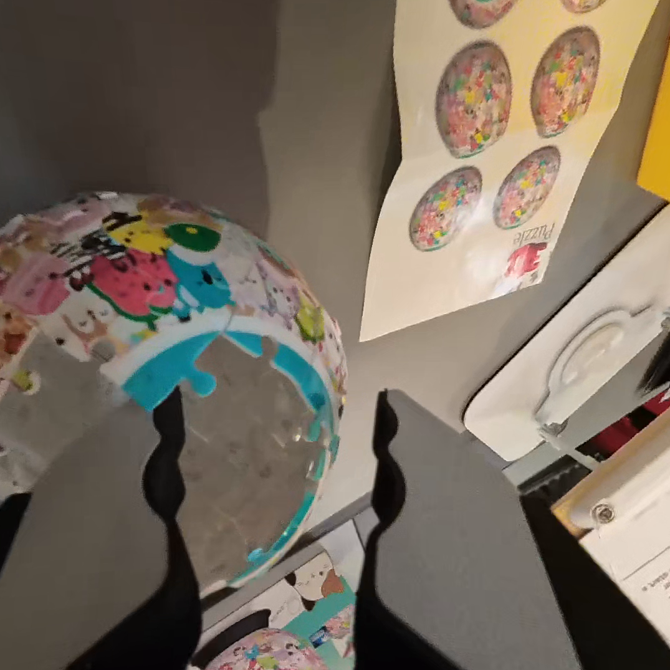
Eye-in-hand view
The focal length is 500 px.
**Question:** Are the camera and the surface at column 365, row 475 less than 800 mm apart?
**Answer:** yes

**Question:** Let me know whether the surface at column 187, row 650 is farther from the camera than 40 mm.
**Answer:** yes

**Question:** What's the as-the-crow-flies distance from the surface at column 42, row 564 to the surface at column 642, row 531? Use a full sentence.
**Answer:** The straight-line distance between the surface at column 42, row 564 and the surface at column 642, row 531 is 350 mm.

**Question:** Find which of the surface at column 252, row 148 and the surface at column 42, row 564 lies farther from the camera. Use a full sentence.
**Answer:** Of the surface at column 252, row 148 and the surface at column 42, row 564, the one farther from the camera is the surface at column 252, row 148.

**Question:** Give me the range from the camera to the surface at column 14, row 436. Use a full sentence.
**Answer:** The surface at column 14, row 436 appears at a camera distance of 100 mm.

**Question:** Work out whether the surface at column 642, row 531 or the surface at column 464, row 45 is the more distant one. Use a full sentence.
**Answer:** For the surface at column 642, row 531 versus the surface at column 464, row 45, the deeper object is the surface at column 642, row 531.

**Question:** how far is the surface at column 464, row 45 from the surface at column 252, row 148 in real life
Use a full sentence.
**Answer:** Measured in 3D, the distance from the surface at column 252, row 148 to the surface at column 464, row 45 is 103 mm.

